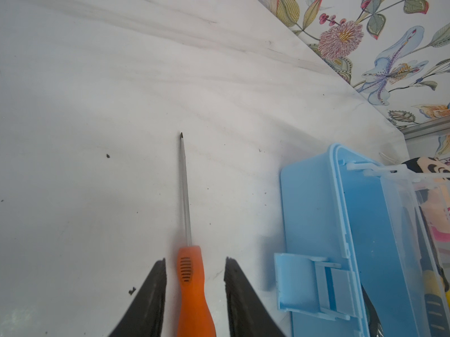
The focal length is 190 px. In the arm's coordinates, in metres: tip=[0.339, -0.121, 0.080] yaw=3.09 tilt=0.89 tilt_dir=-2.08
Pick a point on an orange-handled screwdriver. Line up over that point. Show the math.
Orange-handled screwdriver: pixel (196, 324)
Where the gripper would land: (152, 256)
Offset right in the picture ≈ 0.028 m
Offset up in the picture ≈ -0.042 m
Picture right, in the arm's axes = (cos(yaw), sin(yaw)) = (cos(3.09), sin(3.09)) = (-0.999, 0.052)
Picture up, in the arm's axes = (-sin(yaw), cos(yaw)) = (-0.052, -0.999)
Move = offset right × picture right + offset up × picture up = 0.028 × (-0.999, 0.052) + (-0.042) × (-0.052, -0.999) = (-0.026, 0.043) m
Target = tip + move = (0.339, -0.121) + (-0.026, 0.043) = (0.313, -0.078) m
Length of the move = √((-0.026)² + 0.043²) = 0.050 m
Lined up before the move (within 0.02 m)? 0.050 ≥ 0.02, so no
